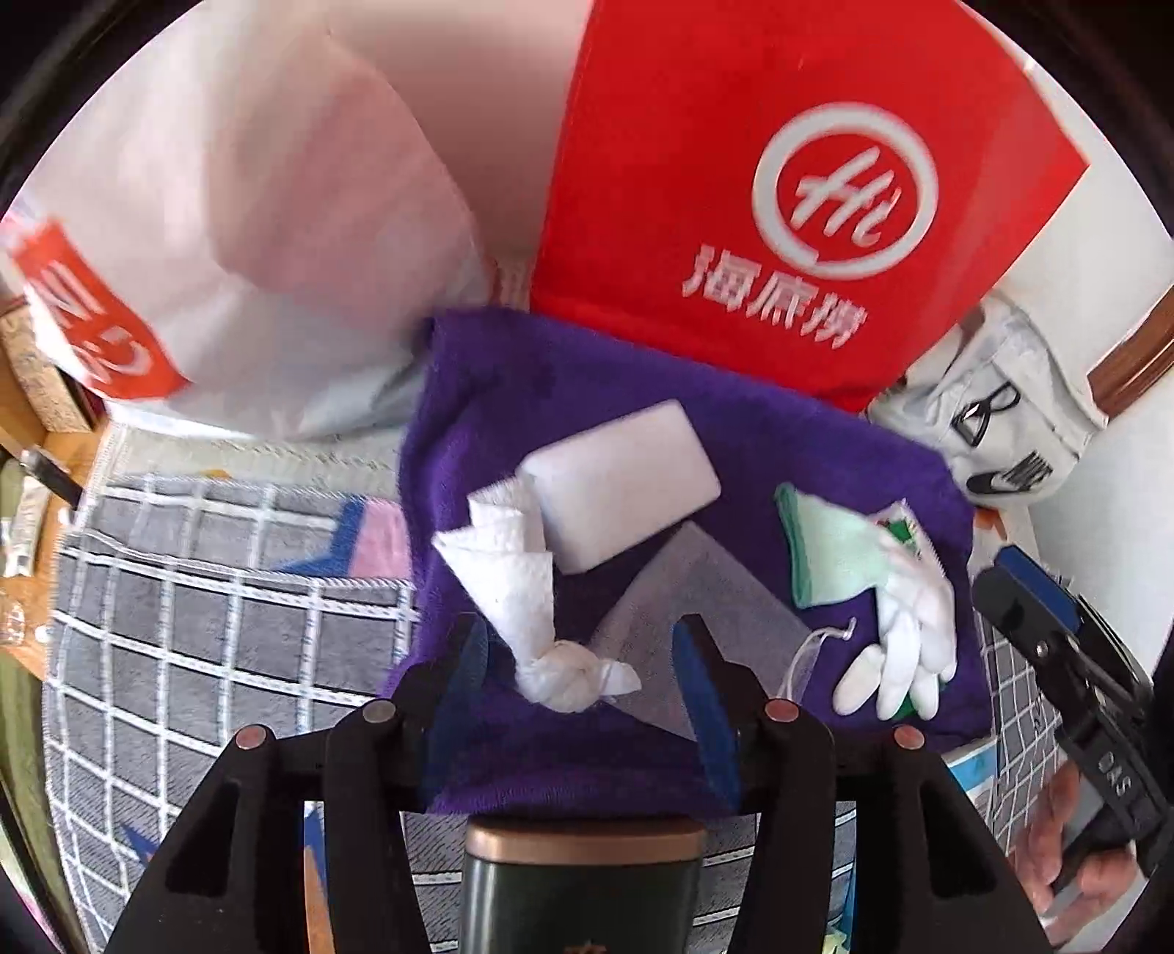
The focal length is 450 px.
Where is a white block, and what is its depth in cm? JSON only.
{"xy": [625, 478], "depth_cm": 18.4}
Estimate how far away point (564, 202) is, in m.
0.152
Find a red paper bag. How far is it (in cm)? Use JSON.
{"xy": [784, 194], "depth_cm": 13.0}
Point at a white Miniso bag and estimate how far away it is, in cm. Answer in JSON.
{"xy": [242, 233], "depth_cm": 7.0}
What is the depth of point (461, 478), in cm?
17.2
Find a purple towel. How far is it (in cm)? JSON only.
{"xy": [515, 382], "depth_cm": 19.5}
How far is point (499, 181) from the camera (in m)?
0.209
